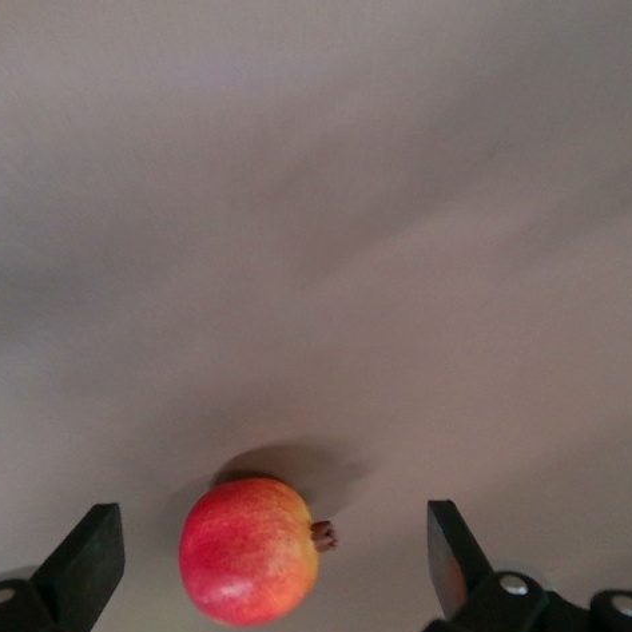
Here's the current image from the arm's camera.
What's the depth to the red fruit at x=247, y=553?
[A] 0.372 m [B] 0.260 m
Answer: B
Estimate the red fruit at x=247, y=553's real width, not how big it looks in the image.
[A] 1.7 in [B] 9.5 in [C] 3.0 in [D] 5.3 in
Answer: C
